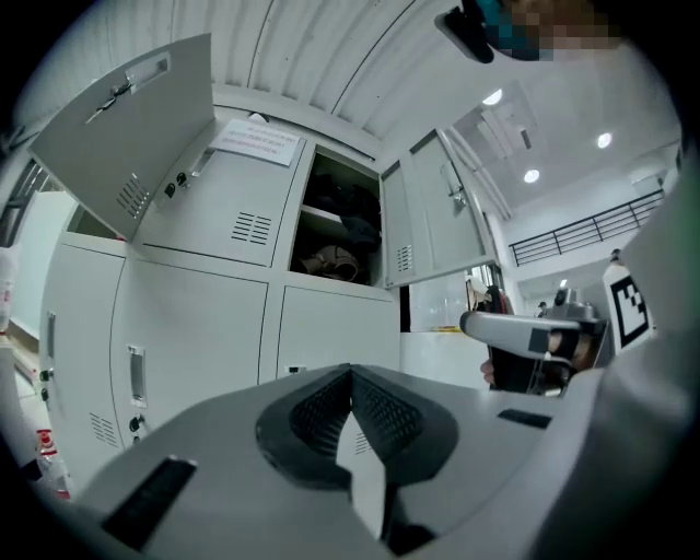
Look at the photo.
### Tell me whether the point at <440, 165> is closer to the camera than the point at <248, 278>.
No.

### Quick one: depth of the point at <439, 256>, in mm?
303

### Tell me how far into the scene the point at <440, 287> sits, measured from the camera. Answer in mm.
598

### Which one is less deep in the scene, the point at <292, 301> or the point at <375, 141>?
point at <292, 301>

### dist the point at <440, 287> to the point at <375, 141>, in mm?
1424

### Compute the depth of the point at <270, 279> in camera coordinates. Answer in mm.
288

